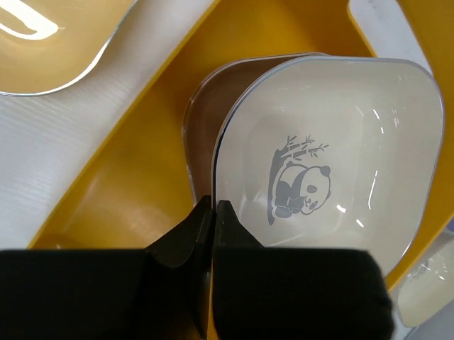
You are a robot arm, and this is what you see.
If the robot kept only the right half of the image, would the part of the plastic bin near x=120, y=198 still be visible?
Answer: no
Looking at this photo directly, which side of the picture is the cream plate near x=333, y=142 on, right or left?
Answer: right
